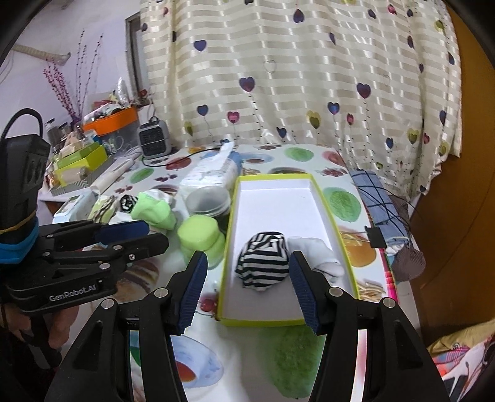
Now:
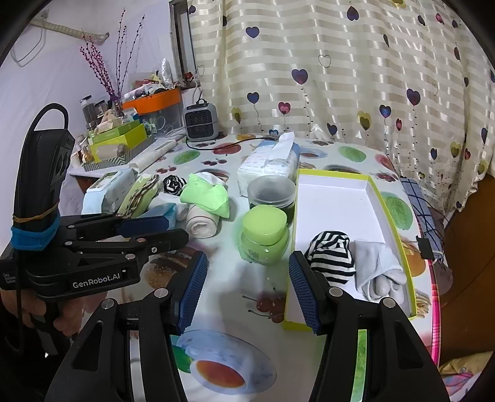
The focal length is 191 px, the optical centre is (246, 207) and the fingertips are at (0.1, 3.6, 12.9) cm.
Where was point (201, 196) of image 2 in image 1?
[147, 212]
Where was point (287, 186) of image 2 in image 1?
[220, 194]
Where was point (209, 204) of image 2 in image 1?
[154, 219]
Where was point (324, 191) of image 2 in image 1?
[266, 194]
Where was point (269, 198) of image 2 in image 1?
[206, 207]
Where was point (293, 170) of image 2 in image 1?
[232, 178]
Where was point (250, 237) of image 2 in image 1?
[184, 246]
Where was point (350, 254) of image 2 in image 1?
[284, 252]
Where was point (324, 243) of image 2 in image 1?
[256, 244]
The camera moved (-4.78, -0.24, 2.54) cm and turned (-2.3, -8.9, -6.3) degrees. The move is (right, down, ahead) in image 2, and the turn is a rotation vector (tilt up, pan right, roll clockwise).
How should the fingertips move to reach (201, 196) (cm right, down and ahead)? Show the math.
Match in image 1: (147, 212)
Lens distortion: too large to triangulate
Estimated depth ≈ 27.8 cm
Right of the camera ≈ -6.7 cm
Down from the camera ≈ -1.6 cm
From the fingertips = (right, down, depth) - fingertips = (-6.7, -1.6, 27.8) - (0.1, 3.6, 12.9) = (-6.8, -5.2, 14.9) cm
Between the fingers? no
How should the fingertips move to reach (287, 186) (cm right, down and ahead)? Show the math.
Match in image 1: (220, 194)
Lens distortion: small
With the camera's turn undone = (220, 194) rotated by (2.3, 8.9, 6.3) degrees = (252, 185)
Disparity in x = 252 - 287 = -35 px
Pixels from centre = 252 - 246 = 6 px
Depth = (focal length * move right - pixels from centre * move ahead) / disparity = (191 * (-4.78) - 6 * 2.54) / (-35) = (-912.98 - 15.24) / (-35) = -928.22 / (-35) = 26.5 cm
Right of the camera = (x - centre x) * depth / focal length = (287 - 246) * 26.5 / 191 = 5.7 cm
Down from the camera = (y - centre y) * depth / focal length = (186 - 207) * 26.5 / 191 = -2.9 cm
From the fingertips = (right, down, depth) - fingertips = (5.7, -2.9, 26.5) - (0.1, 3.6, 12.9) = (5.6, -6.5, 13.6) cm
Between the fingers? no
